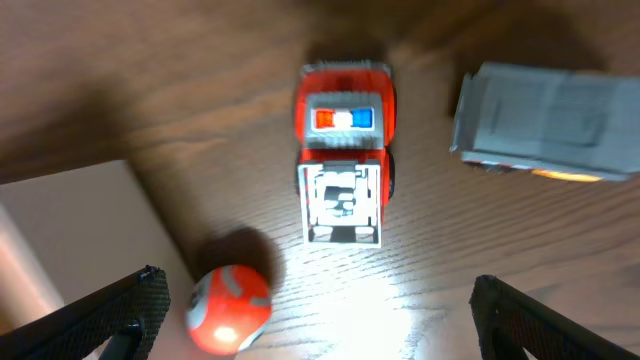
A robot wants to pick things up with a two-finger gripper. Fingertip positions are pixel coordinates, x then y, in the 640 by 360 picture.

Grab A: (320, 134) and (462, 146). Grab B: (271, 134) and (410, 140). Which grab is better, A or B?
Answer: B

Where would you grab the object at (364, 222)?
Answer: [[280, 150], [401, 149]]

